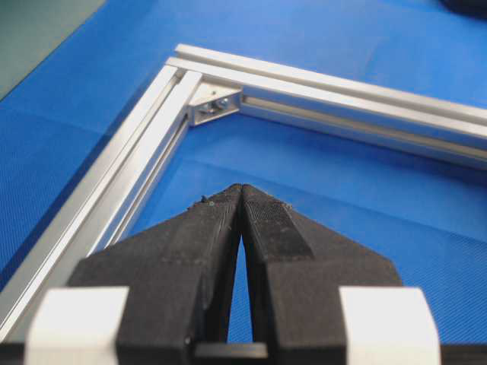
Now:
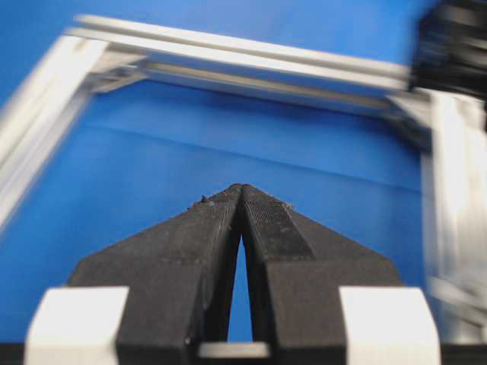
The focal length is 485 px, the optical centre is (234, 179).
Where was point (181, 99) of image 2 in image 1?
[273, 135]
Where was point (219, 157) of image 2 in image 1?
[314, 199]
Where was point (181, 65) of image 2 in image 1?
[276, 100]
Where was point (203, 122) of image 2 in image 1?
[297, 161]
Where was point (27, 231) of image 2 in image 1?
hidden
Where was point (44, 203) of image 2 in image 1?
hidden
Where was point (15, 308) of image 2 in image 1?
hidden
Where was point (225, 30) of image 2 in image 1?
[316, 66]
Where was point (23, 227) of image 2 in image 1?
hidden
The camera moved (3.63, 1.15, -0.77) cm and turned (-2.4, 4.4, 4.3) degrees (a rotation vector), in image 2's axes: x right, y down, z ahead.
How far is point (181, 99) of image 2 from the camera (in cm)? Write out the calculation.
In image 1: (273, 135)
Lens distortion: small
Corrected for the turn = (273, 135) rotated by (2.4, -4.4, -4.3) degrees = (232, 113)
Disparity in x = 232 - 181 = 51 px
Pixels from centre = 232 - 234 = -2 px
Depth = (focal length * move right - pixels from centre * move ahead) / disparity = (485 * 3.63 - (-2) * (-0.77)) / 51 = (1760.55 - 1.54) / 51 = 1759.01 / 51 = 34.5 cm
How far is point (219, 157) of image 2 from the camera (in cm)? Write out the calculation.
In image 1: (314, 199)
Lens distortion: small
Corrected for the turn = (314, 199) rotated by (2.4, -4.4, -4.3) degrees = (277, 174)
Disparity in x = 277 - 219 = 58 px
Pixels from centre = 277 - 234 = 43 px
Depth = (focal length * move right - pixels from centre * move ahead) / disparity = (485 * 3.63 - 43 * (-0.77)) / 58 = (1760.55 - (-33.11)) / 58 = 1793.66 / 58 = 30.9 cm
